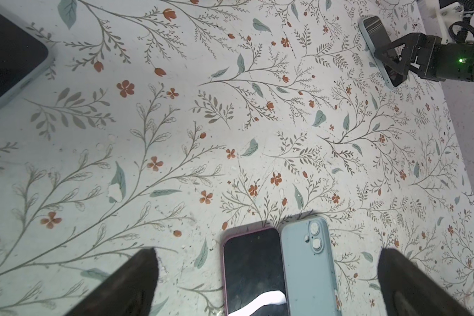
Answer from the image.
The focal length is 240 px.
Query: If the hand keeps moving straight where it points, how far until the fingertips are level with the phone at (256, 307)? [centimeters]
Result: around 8.1 centimetres
Query: Is the phone at (256, 307) positioned to the left or right of the gripper in this frame?
Result: left
